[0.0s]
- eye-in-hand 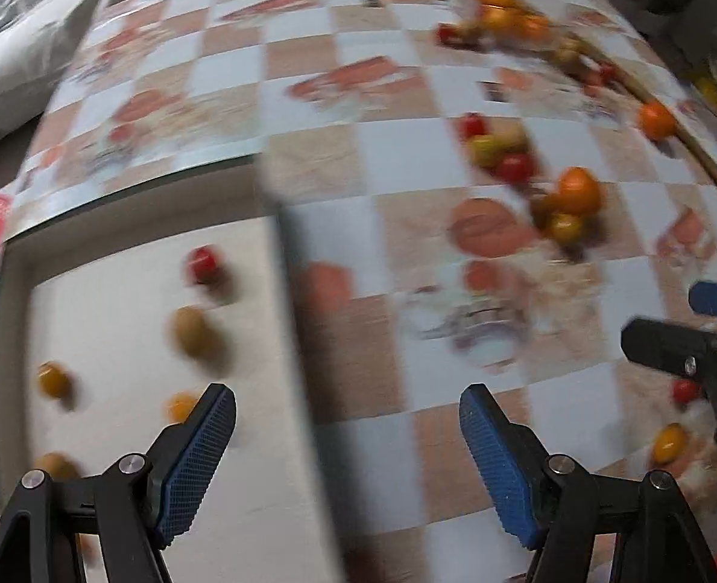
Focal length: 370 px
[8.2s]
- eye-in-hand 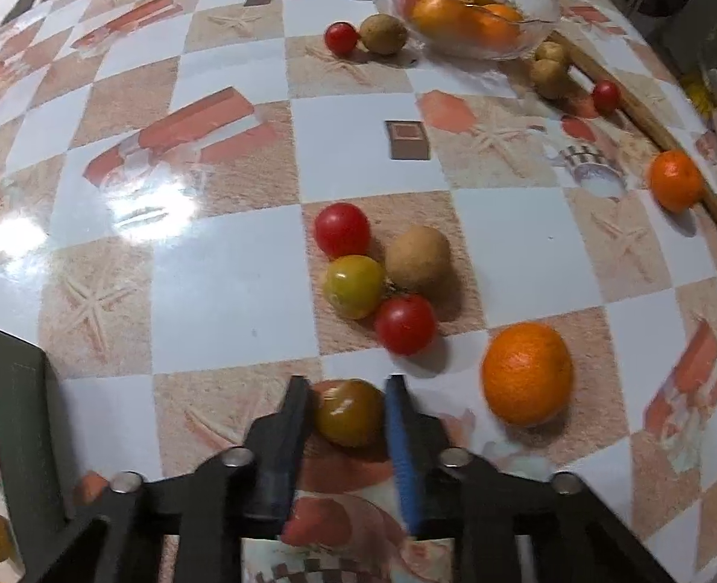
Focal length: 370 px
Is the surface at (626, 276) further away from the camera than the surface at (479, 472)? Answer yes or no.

yes

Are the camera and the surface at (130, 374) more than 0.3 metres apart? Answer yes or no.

no

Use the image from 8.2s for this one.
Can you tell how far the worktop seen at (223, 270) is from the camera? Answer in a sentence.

The camera sees the worktop seen at (223, 270) at a depth of 0.141 metres.

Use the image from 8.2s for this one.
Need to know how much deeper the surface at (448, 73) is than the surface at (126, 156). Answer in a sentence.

The front-to-back separation from the surface at (126, 156) back to the surface at (448, 73) is 0.032 metres.

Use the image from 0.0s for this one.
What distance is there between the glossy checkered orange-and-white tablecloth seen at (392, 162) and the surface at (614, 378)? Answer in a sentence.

A straight line from the glossy checkered orange-and-white tablecloth seen at (392, 162) to the surface at (614, 378) would be 0.200 metres long.

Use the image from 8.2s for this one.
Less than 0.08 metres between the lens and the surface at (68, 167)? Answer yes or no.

no

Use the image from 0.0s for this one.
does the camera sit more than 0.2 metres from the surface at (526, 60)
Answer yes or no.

yes

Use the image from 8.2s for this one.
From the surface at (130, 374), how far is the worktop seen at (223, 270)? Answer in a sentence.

In the real scene, the surface at (130, 374) and the worktop seen at (223, 270) are separated by 0.057 metres, point to point.

